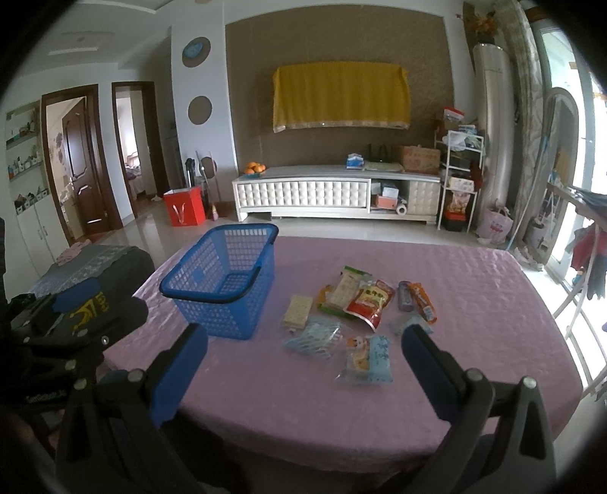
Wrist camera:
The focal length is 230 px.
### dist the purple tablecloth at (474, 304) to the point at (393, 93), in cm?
Straight line: 177.2 centimetres.

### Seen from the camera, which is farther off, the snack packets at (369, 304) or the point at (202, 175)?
The point at (202, 175) sits farther back.

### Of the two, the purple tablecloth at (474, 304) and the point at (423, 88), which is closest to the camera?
Closer: the purple tablecloth at (474, 304)

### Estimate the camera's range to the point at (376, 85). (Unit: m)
Close to 1.411 metres.

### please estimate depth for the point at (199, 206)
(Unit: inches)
79.1 inches.

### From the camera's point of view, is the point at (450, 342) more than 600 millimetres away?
no

